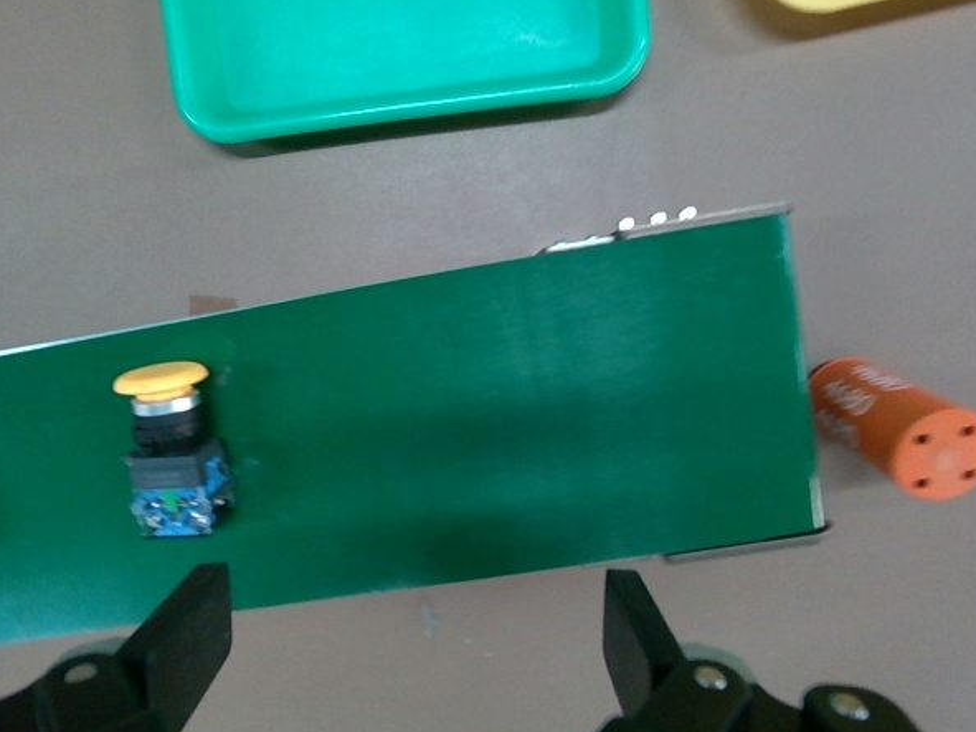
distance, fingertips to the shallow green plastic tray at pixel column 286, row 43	32 centimeters
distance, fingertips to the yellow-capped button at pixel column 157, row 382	18 centimeters
